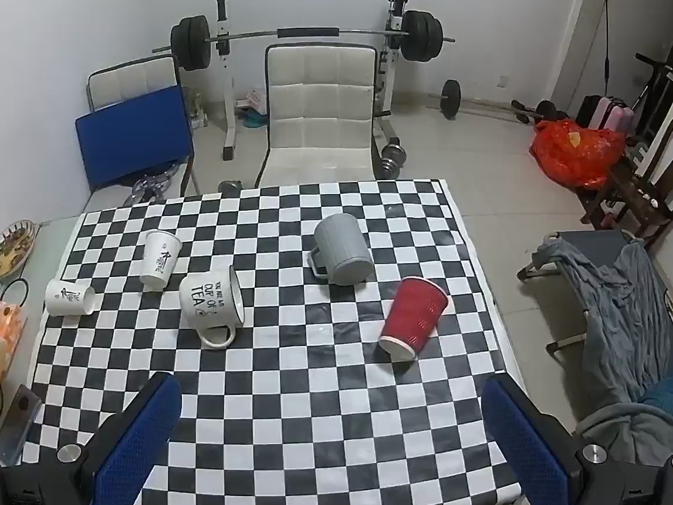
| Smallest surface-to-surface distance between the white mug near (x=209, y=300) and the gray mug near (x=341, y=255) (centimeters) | 13 |
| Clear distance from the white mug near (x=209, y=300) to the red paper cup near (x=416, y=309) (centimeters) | 21 |
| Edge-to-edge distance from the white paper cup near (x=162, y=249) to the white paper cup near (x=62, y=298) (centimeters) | 11 |
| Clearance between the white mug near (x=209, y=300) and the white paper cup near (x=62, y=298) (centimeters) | 22 |
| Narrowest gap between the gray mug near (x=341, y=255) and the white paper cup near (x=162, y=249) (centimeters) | 24 |
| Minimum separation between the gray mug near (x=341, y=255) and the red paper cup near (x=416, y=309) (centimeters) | 6 |
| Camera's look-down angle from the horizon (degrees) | 51 |
